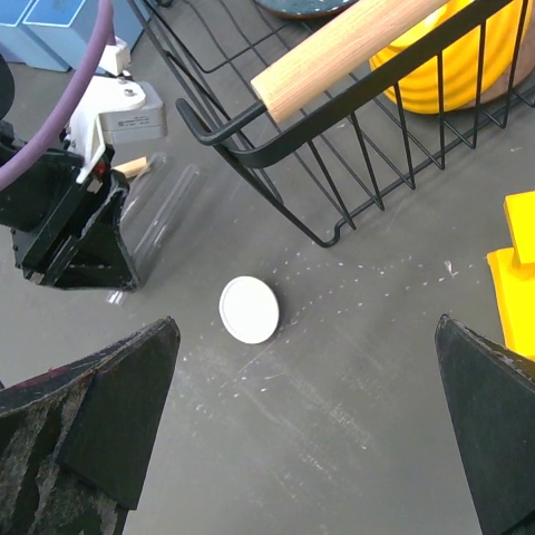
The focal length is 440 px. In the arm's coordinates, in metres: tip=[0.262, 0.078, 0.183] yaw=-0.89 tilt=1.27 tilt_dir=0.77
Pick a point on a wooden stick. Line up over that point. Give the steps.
Wooden stick: at (373, 22)
Going straight down, the gripper lands at: (379, 389)
Gap right in the picture ≈ 0.033 m
Gap up in the picture ≈ 0.102 m
Picture right, in the arm's axes = (cos(yaw), sin(yaw)) = (cos(-0.89), sin(-0.89)) = (0.629, -0.777)
Picture up, in the arm's axes = (-sin(yaw), cos(yaw)) = (0.777, 0.629)
Move = gap right × picture right + gap up × picture up = 0.033 × (0.629, -0.777) + 0.102 × (0.777, 0.629) = (0.100, 0.039) m
Target = tip + move = (0.262, 0.078) + (0.100, 0.039) = (0.362, 0.117) m
Distance to move = √(0.100² + 0.039²) = 0.107 m
Lined up before moving (within 0.02 m)? 0.107 ≥ 0.02, so no
